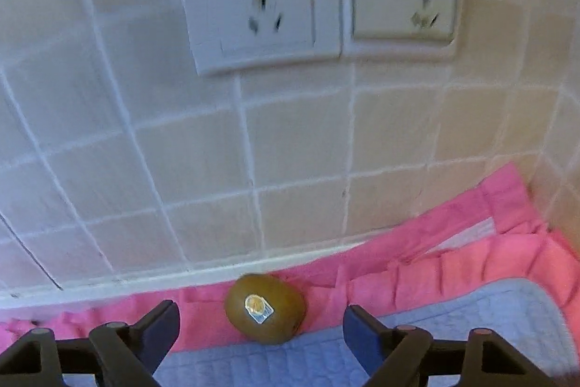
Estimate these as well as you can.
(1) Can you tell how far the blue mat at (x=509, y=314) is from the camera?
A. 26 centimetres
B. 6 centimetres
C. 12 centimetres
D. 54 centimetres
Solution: A
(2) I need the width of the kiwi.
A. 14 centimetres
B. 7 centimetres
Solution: B
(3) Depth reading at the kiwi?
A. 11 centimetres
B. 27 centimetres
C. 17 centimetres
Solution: B
